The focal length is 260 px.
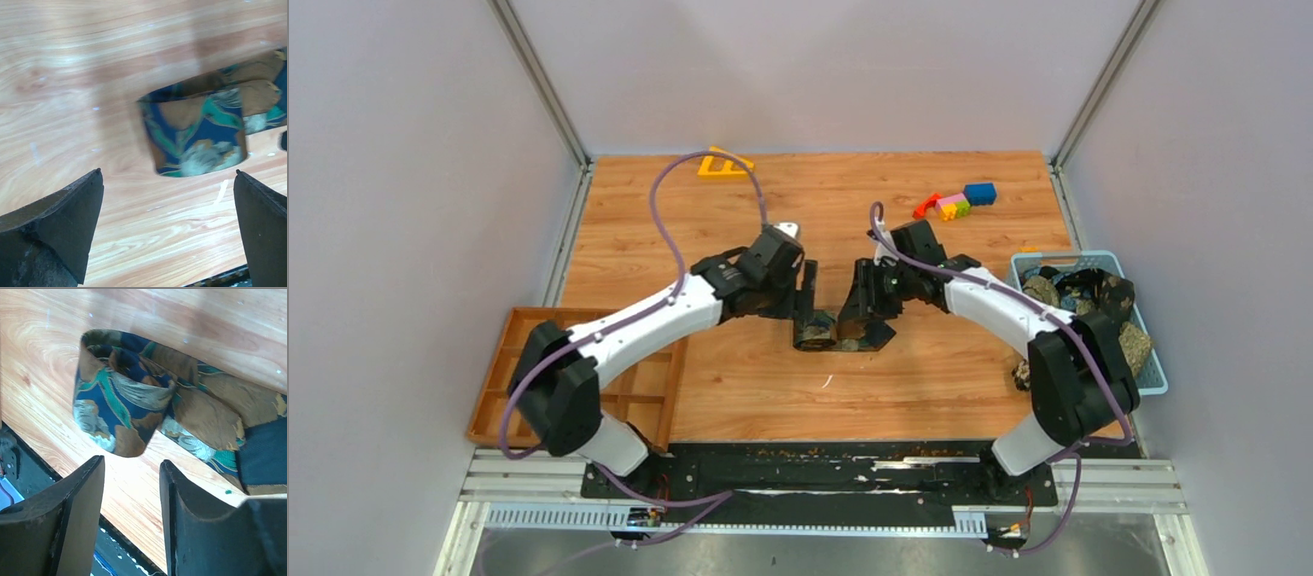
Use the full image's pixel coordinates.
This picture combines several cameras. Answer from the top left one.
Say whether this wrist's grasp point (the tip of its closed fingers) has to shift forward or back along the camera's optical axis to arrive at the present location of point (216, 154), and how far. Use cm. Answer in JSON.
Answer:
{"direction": "forward", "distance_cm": 5.3}

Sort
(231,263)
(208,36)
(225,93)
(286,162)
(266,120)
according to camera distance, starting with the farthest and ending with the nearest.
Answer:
(231,263) → (286,162) → (266,120) → (208,36) → (225,93)

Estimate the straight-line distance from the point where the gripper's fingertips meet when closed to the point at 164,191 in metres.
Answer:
0.131

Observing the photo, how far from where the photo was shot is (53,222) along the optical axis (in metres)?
0.088

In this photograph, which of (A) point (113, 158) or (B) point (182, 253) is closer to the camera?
(A) point (113, 158)

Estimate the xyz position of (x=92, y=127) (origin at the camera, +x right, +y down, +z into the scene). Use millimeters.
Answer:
(-47, -15, 250)

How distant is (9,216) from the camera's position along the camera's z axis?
88mm

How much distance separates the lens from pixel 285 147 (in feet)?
0.542

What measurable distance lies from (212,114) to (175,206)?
4.99 inches

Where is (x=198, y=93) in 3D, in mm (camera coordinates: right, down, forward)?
(53, -48, 245)

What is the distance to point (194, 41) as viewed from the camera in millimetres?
237

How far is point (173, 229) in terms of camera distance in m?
0.290

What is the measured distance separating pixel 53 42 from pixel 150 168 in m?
0.144

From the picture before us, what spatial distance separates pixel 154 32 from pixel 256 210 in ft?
0.603

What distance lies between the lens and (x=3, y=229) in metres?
0.072

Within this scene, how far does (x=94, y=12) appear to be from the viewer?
0.735 ft

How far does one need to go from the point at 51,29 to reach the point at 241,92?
0.584 feet

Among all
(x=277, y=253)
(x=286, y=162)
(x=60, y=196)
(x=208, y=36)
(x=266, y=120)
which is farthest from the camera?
(x=286, y=162)

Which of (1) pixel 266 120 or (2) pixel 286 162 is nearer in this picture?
(1) pixel 266 120

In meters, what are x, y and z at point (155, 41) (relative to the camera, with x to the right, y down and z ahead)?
(0.011, -0.092, 0.234)

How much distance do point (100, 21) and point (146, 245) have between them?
0.233 meters

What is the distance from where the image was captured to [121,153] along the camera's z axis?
260 millimetres

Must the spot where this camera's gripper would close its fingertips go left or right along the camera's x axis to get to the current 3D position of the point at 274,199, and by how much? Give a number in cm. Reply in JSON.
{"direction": "right", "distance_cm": 3.7}

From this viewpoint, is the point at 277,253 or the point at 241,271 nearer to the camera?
the point at 277,253

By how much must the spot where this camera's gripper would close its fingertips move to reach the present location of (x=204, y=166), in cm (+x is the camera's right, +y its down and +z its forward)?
(3.5, -0.1, 5.5)

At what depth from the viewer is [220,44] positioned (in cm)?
24.0

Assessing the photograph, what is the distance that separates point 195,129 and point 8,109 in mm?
164
